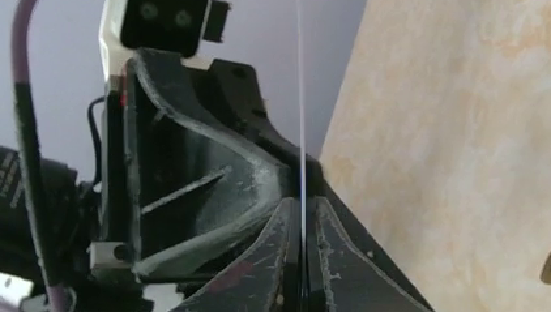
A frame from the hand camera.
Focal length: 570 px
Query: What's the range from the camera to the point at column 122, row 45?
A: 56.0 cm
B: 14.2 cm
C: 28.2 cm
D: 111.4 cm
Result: C: 28.2 cm
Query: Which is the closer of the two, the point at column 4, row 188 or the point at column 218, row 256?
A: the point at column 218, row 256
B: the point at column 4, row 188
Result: A: the point at column 218, row 256
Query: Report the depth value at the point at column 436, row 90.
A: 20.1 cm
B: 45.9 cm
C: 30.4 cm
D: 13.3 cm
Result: B: 45.9 cm
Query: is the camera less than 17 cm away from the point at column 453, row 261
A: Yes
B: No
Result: B: No
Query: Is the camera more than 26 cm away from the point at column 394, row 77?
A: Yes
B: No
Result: A: Yes
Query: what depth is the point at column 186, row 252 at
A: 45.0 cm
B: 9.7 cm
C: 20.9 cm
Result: C: 20.9 cm
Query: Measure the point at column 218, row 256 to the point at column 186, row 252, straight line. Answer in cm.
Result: 1.2 cm
